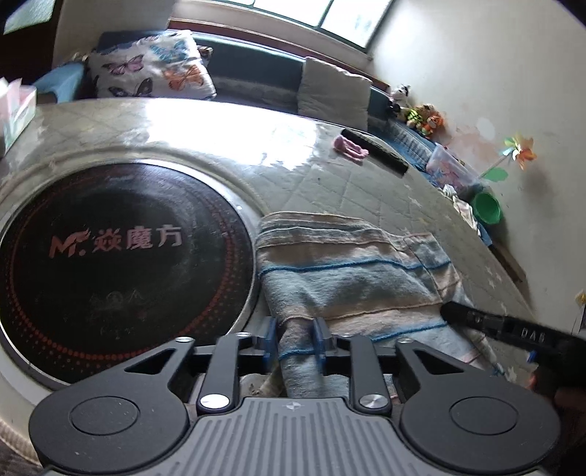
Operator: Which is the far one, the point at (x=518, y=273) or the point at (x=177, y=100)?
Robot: The point at (x=518, y=273) is farther.
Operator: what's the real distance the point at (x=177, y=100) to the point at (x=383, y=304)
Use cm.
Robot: Best guess: 45.3 centimeters.
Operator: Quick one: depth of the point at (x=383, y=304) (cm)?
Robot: I'd say 19.3 centimeters.
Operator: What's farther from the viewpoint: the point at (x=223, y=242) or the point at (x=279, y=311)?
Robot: The point at (x=223, y=242) is more distant.
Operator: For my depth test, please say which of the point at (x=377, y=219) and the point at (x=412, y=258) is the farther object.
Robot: Farther: the point at (x=377, y=219)
